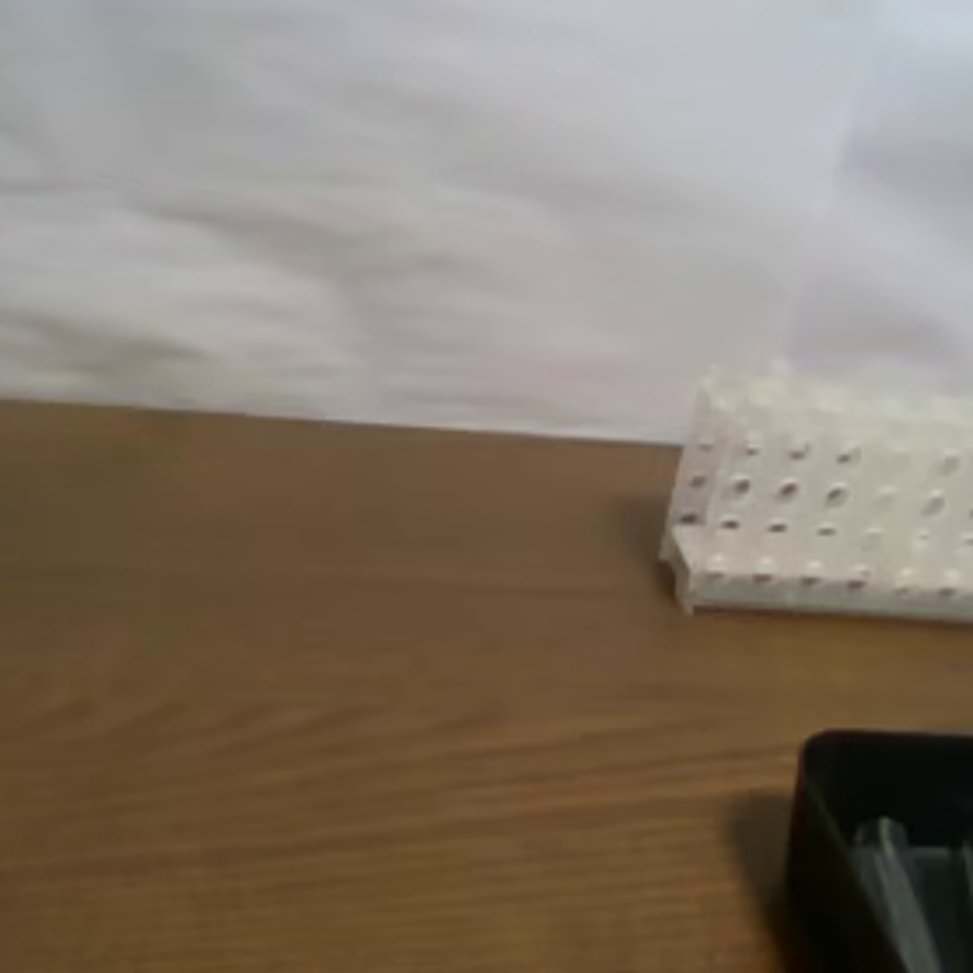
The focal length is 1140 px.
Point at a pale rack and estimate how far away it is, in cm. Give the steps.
Position in the image: (901, 505)
Endpoints: (882, 615), (896, 395)
Size in pixels = sqrt((896 - 882)^2 + (615 - 395)^2) = 220 px
Physical size: about 9.8 cm
Distance from the camera = focal length * physical size / size in pixels = 1140 * 9.8 / 220 = 50.8 cm
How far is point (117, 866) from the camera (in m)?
0.335
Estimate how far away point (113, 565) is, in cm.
47.8
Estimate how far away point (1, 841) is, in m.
0.338
